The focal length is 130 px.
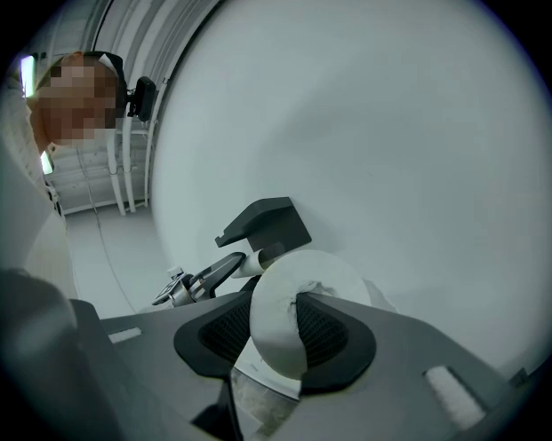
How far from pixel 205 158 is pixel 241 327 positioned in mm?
472

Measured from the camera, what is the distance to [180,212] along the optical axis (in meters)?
0.636

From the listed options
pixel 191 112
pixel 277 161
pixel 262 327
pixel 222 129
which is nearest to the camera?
pixel 262 327

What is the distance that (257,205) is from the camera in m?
0.186

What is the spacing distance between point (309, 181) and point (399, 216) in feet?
0.484

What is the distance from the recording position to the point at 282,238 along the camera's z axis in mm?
278

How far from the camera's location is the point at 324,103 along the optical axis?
6.48 inches

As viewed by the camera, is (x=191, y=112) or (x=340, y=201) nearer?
(x=340, y=201)

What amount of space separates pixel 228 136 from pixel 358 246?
1.262 ft

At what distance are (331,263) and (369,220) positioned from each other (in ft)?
0.408

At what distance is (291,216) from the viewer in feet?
0.837

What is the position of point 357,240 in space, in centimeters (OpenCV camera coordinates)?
(12.9, 3.0, 19.1)

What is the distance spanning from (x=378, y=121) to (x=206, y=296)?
1.211 feet

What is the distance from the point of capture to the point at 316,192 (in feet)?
0.714

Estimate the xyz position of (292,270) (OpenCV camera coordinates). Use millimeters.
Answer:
(13, 38, 99)

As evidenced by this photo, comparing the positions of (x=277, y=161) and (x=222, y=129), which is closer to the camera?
(x=277, y=161)

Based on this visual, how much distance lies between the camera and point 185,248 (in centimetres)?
70.0

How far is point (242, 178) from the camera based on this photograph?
31.1 centimetres

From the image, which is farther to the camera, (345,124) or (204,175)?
(204,175)

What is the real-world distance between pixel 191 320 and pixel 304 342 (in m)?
0.079

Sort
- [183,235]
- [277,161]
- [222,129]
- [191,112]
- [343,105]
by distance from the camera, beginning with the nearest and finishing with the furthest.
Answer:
[343,105] → [277,161] → [222,129] → [191,112] → [183,235]

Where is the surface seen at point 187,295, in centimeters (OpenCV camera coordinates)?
(-14.6, 12.2, 17.9)

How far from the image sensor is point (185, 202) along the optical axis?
0.564 metres
